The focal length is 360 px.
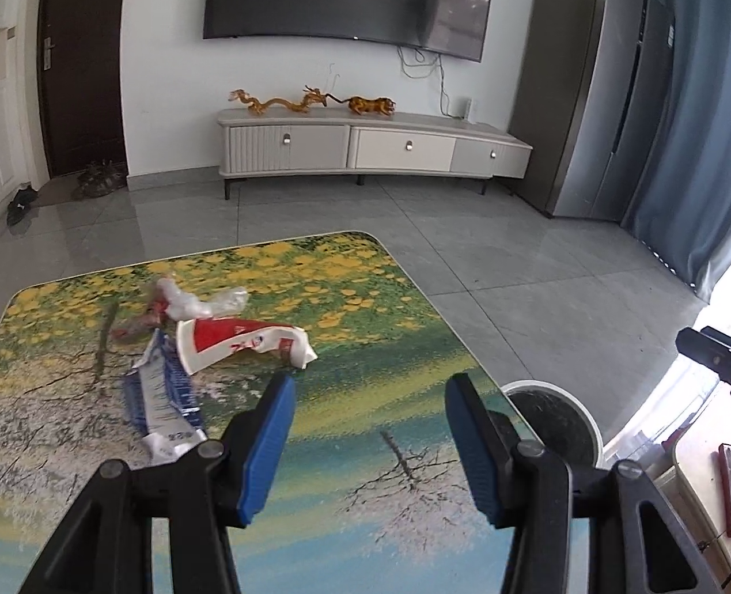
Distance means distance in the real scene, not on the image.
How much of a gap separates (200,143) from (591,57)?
2.223 m

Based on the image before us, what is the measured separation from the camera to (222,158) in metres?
1.517

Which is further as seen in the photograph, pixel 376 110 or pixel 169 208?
pixel 376 110

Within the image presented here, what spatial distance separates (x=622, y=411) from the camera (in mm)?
876

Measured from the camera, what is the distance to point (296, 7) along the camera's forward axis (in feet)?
4.231

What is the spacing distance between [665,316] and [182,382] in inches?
77.84

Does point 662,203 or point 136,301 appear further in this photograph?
point 662,203

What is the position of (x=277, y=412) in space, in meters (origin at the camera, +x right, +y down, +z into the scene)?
(-0.025, 0.033, 0.096)

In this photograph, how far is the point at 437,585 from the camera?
184mm

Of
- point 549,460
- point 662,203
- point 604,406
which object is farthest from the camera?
point 662,203

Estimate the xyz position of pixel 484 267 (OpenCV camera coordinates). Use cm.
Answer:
(49.7, -12.3, 141.6)

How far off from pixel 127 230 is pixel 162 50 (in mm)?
952

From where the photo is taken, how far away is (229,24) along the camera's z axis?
4.080 ft

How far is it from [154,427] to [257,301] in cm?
20.1

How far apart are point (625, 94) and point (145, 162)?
2876mm

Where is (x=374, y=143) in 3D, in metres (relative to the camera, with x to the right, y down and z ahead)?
(0.042, -0.776, 1.679)

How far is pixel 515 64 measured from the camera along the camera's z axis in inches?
71.85

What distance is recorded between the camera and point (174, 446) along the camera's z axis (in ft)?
0.718

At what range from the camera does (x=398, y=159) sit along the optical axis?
1776mm

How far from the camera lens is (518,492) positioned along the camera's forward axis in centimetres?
6.6

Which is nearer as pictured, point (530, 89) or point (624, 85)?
point (624, 85)

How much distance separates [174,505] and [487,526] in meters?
0.252

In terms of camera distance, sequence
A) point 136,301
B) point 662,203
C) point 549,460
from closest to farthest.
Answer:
point 549,460 → point 136,301 → point 662,203
